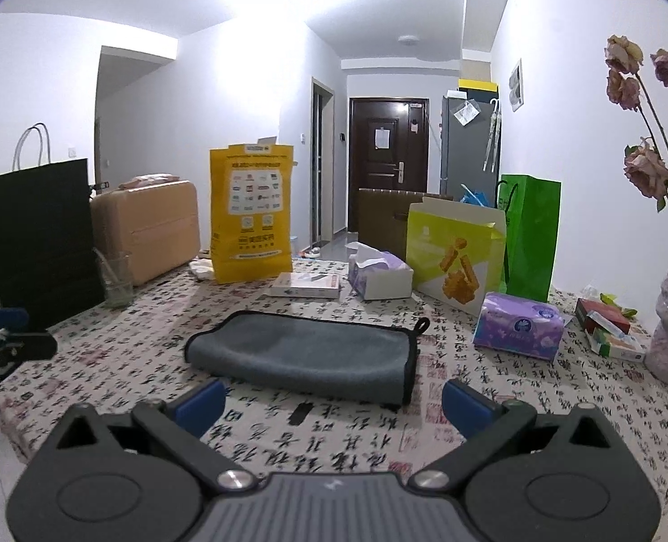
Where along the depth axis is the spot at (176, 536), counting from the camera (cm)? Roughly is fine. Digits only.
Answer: 3
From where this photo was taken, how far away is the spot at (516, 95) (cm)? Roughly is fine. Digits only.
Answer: 185
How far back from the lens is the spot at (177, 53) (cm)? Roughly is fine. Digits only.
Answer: 287
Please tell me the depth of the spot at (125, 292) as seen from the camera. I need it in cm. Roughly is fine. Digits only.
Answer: 60
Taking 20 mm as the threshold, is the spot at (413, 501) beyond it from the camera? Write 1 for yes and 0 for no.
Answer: 1
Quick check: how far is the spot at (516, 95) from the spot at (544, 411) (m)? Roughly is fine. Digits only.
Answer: 2.32
